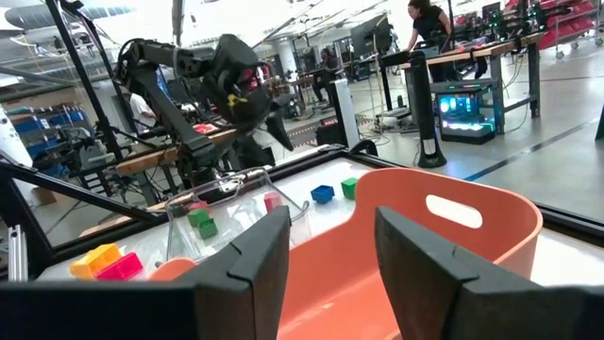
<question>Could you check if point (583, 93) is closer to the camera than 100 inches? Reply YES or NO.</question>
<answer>NO</answer>
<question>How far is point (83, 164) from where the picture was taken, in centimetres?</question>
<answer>207.7</answer>
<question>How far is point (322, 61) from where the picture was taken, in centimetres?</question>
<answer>468.1</answer>
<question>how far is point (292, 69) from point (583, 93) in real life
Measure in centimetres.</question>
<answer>368.9</answer>
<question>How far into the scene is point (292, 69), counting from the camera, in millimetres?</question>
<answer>4779</answer>
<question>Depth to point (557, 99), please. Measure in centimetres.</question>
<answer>347.5</answer>
